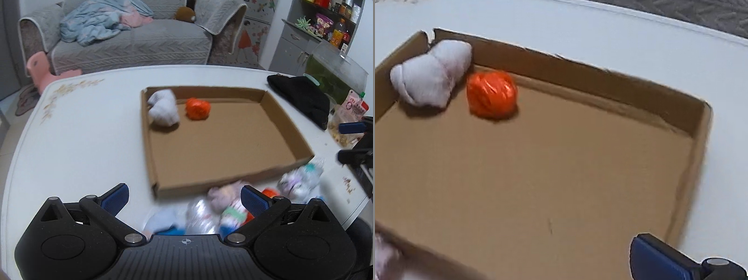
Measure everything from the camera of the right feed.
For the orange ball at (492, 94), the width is 51 mm.
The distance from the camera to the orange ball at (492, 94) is 394 mm.
